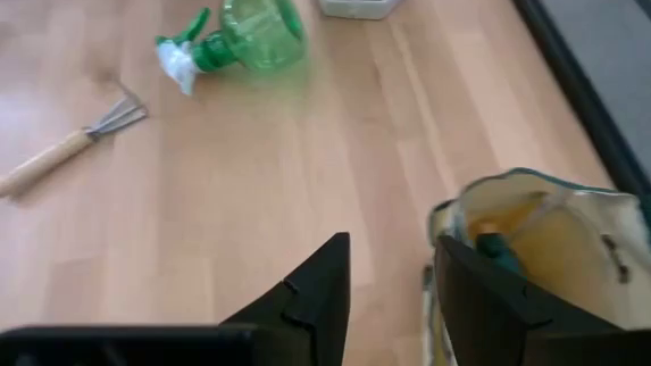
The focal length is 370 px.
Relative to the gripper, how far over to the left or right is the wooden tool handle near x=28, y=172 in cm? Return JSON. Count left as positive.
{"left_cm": 33}
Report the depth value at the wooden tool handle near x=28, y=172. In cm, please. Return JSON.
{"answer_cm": 35}
